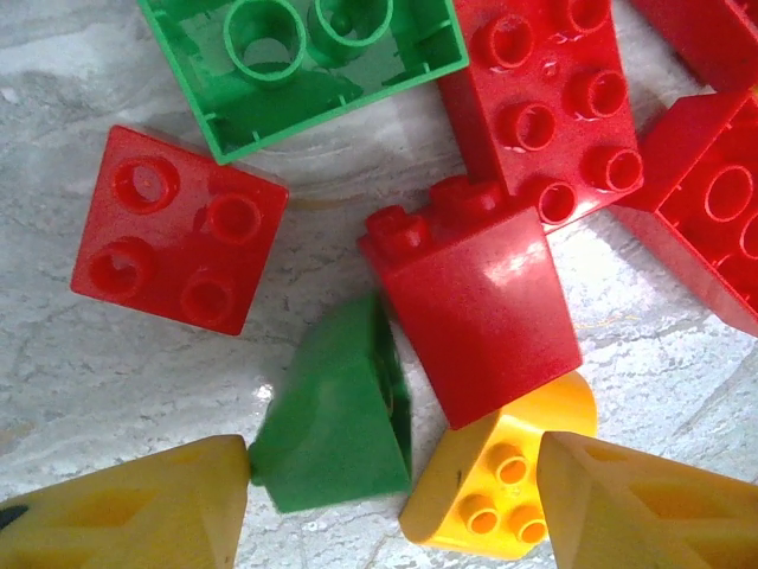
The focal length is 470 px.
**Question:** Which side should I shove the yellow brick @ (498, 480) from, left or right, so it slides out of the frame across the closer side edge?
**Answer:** Left

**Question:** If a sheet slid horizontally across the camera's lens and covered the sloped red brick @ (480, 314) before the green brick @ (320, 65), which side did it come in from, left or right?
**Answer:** Right

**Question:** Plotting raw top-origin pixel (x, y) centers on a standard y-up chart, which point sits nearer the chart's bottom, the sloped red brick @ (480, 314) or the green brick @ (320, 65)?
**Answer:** The green brick

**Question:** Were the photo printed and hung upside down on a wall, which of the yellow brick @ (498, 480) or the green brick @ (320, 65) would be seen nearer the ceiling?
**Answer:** The yellow brick

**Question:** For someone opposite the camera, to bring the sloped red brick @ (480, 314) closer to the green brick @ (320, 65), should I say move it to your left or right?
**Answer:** Right

